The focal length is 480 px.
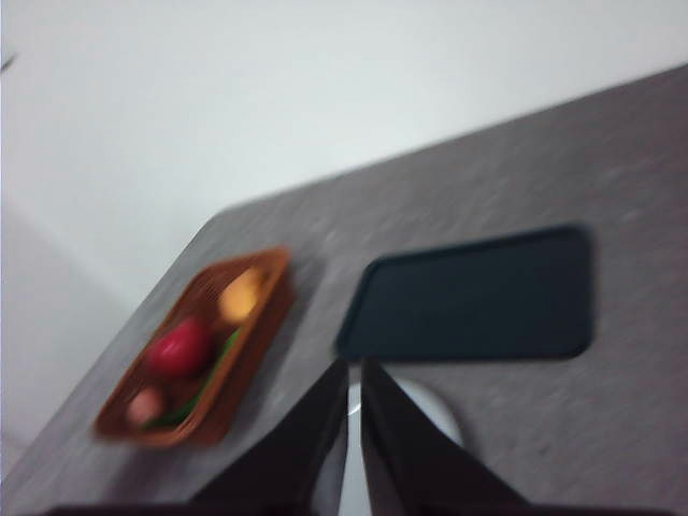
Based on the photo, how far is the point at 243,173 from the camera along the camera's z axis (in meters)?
0.97

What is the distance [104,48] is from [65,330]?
71.3 centimetres

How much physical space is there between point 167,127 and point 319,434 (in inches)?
38.01

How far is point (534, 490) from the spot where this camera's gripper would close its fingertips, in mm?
285

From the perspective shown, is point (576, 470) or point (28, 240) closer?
point (576, 470)

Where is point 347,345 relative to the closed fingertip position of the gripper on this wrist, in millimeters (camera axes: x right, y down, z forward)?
(-6, 70, 418)

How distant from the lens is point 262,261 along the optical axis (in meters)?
0.68

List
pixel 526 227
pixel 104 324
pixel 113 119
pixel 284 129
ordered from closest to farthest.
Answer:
pixel 526 227 → pixel 284 129 → pixel 113 119 → pixel 104 324

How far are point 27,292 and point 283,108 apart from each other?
0.80m

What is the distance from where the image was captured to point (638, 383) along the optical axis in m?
0.36

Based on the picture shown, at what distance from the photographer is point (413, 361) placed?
18.88 inches

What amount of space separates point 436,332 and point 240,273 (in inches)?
13.25

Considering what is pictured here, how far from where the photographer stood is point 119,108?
0.93 meters

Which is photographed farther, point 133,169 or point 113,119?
point 133,169

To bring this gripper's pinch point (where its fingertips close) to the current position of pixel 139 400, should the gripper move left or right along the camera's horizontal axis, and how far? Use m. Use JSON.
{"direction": "left", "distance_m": 0.257}

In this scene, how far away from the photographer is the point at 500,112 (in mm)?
727

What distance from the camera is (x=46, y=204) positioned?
47.28 inches

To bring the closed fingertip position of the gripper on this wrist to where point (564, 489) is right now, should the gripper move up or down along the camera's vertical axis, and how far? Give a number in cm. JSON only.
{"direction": "down", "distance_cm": 12.9}

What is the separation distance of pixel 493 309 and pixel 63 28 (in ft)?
2.86

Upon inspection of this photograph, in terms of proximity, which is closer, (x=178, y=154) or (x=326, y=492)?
(x=326, y=492)

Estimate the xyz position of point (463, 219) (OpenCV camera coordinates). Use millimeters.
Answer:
(139, -46, 606)

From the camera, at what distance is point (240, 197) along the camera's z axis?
1.01m

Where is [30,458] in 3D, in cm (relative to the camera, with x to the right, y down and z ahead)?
(-48.5, 30.4, 72.9)

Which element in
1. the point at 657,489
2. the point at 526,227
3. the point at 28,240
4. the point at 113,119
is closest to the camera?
the point at 657,489

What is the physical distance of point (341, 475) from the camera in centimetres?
10.8

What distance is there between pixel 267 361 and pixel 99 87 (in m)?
0.66

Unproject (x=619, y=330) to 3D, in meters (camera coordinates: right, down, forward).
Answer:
(0.216, 0.060, 0.394)
